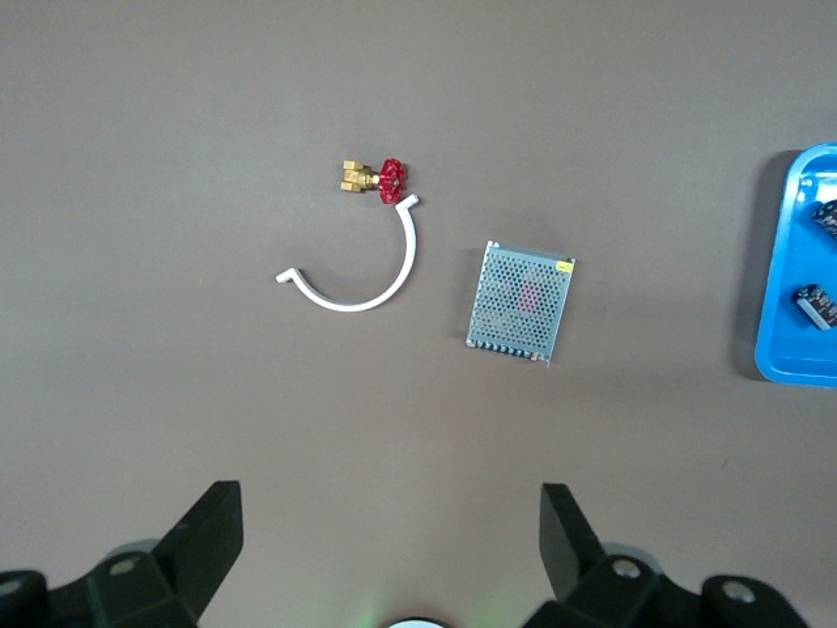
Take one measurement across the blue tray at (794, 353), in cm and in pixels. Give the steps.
Actual size ≈ 24.9 cm
Edges: (796, 160), (796, 383)
Apparent size = 383 - 160 = 223 px
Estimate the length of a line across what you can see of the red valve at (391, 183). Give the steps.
Actual size ≈ 5.1 cm
Edges: (389, 204), (395, 158)
Apparent size = sqrt((395 - 389)^2 + (204 - 158)^2) = 46 px
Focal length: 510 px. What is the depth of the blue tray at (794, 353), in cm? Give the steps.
Depth = focal length * actual size / apparent size = 510 * 24.9 / 223 = 56.9 cm
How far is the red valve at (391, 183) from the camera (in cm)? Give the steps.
Depth = focal length * actual size / apparent size = 510 * 5.1 / 46 = 56.5 cm
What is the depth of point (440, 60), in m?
0.58
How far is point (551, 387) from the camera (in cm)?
63.4
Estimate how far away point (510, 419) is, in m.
0.65
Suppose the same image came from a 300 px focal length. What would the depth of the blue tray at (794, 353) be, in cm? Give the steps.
Depth = focal length * actual size / apparent size = 300 * 24.9 / 223 = 33.5 cm
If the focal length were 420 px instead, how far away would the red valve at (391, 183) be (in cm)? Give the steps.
Depth = focal length * actual size / apparent size = 420 * 5.1 / 46 = 46.6 cm
